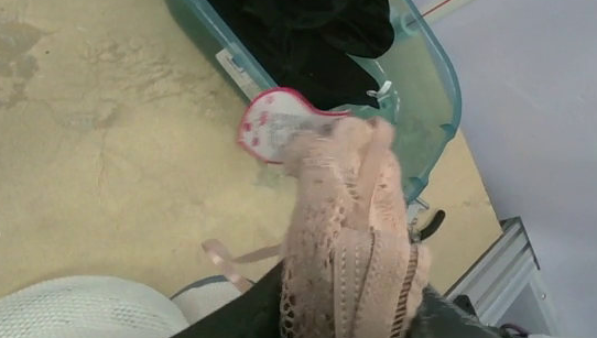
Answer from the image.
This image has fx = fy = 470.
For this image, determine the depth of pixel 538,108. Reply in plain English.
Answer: Pixel 538,108 lies at roughly 64.2 cm from the camera.
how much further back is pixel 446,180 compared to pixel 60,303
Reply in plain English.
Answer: The depth gap between pixel 60,303 and the farther pixel 446,180 is 35.7 cm.
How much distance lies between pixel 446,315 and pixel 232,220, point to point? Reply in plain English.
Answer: Pixel 446,315 and pixel 232,220 sit about 39.5 cm from each other.
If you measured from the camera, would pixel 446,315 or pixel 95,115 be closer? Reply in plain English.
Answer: Between pixel 446,315 and pixel 95,115, the one more in the foreground is pixel 446,315.
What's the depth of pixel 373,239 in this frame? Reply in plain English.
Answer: Pixel 373,239 has a depth from the camera of 9.9 cm.
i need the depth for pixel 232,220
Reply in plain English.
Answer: From where the picture was taken, pixel 232,220 is about 47.5 cm away.
